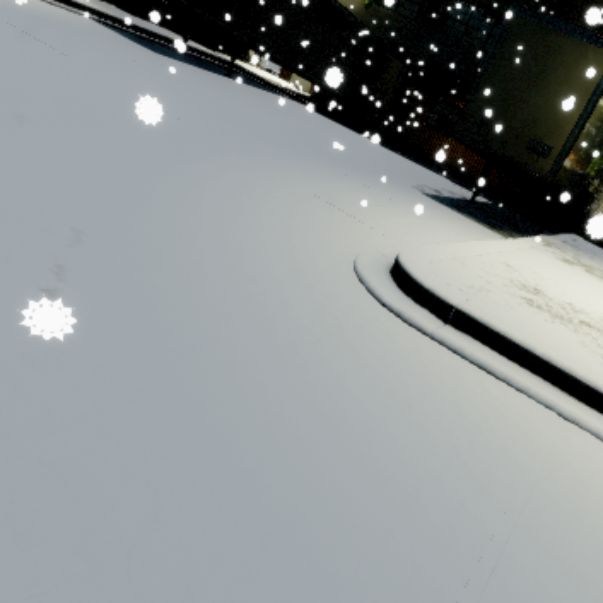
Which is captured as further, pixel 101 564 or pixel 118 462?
pixel 118 462

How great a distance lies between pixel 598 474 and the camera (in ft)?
11.4

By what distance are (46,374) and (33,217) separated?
73.7 inches

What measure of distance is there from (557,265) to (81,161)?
814 centimetres

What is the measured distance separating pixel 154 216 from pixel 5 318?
226cm

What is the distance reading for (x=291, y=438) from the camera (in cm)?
269

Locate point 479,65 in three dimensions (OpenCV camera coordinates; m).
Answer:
(8.60, -10.91, 27.33)

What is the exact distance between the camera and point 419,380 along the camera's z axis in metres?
3.87

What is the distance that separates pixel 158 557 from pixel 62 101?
7.00 metres

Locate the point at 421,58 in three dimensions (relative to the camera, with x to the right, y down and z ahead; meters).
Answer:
(6.13, -11.68, 28.91)

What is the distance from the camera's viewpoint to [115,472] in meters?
2.12

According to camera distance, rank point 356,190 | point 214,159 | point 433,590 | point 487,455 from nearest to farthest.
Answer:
1. point 433,590
2. point 487,455
3. point 214,159
4. point 356,190

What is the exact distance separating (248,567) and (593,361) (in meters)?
4.38

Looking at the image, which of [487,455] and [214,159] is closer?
[487,455]

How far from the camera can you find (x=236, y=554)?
1.93 meters

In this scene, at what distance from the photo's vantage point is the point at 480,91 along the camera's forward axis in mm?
12826

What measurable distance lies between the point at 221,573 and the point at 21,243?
103 inches

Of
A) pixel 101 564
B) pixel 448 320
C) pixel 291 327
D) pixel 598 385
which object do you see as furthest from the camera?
pixel 448 320

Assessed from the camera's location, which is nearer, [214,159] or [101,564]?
[101,564]

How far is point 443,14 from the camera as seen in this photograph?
2824 centimetres

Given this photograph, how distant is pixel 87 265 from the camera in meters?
3.69

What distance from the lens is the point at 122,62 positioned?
1312 centimetres

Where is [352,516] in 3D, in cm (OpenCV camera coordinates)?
(23, 96, 230)
